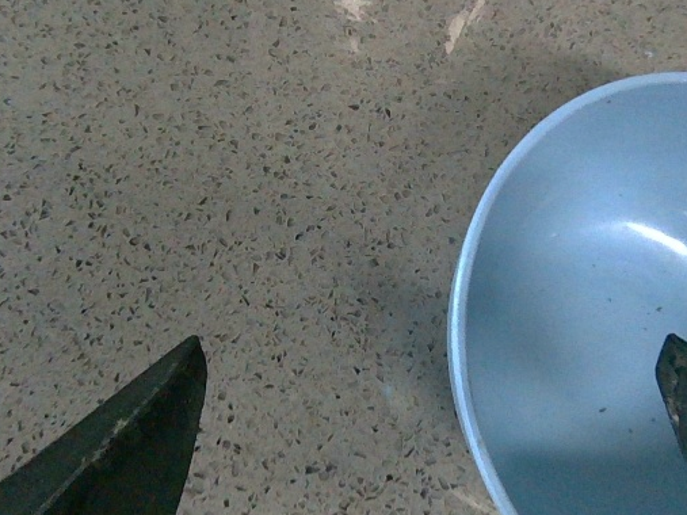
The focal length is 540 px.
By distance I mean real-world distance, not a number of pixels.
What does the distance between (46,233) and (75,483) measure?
119 mm

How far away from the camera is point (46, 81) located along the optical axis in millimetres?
177

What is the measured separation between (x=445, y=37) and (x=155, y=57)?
101mm

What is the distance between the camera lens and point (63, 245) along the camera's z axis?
0.165 metres

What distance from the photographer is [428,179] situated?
7.02 inches

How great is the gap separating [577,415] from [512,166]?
9.1cm

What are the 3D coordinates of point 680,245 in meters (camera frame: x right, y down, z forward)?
(0.113, -0.004, 0.174)

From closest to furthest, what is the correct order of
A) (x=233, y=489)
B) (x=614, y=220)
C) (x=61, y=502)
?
(x=61, y=502), (x=233, y=489), (x=614, y=220)

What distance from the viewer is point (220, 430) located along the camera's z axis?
157 millimetres

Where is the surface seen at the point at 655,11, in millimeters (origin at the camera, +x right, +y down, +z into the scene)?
(123, -97, 202)

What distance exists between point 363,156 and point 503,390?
86 millimetres

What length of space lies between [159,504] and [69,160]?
12.3cm

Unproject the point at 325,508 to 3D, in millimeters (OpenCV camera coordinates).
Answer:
(-5, 71, 154)

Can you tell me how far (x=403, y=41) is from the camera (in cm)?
19.0

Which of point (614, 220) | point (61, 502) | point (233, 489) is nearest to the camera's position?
point (61, 502)

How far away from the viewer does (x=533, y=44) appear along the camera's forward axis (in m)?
0.194

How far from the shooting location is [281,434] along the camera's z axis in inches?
6.21

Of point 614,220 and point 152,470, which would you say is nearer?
point 152,470

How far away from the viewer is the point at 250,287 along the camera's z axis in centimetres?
16.6

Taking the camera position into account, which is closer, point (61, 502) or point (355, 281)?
point (61, 502)

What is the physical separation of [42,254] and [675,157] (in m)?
0.191

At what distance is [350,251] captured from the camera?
6.73 inches

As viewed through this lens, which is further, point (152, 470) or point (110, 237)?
point (110, 237)
